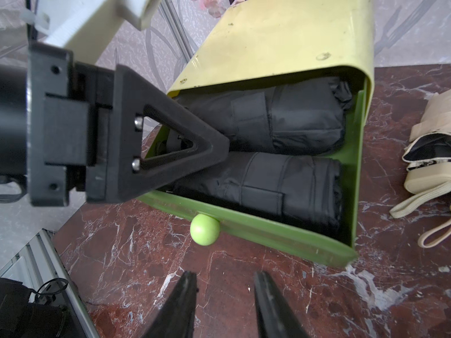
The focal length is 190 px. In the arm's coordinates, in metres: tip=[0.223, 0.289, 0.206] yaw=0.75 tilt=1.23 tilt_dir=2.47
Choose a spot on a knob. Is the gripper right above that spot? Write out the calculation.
Knob: at (204, 229)
Where the gripper would land: (287, 324)
Gap right in the picture ≈ -0.025 m
Gap up in the picture ≈ 0.038 m
Picture right, in the arm's axes = (cos(yaw), sin(yaw)) = (cos(0.75), sin(0.75)) = (0.732, 0.682)
Picture up, in the arm's axes = (-sin(yaw), cos(yaw)) = (-0.682, 0.732)
Move = gap right * picture right + gap up * picture up = -0.025 * (0.732, 0.682) + 0.038 * (-0.682, 0.732) = (-0.044, 0.011) m
Goal = tip + move = (0.223, 0.289) + (-0.044, 0.011) = (0.179, 0.300) m
Length of the move = sqrt((-0.044)^2 + 0.011^2) = 0.045 m
Lined up (within 0.02 m)? 0.045 >= 0.02, so no
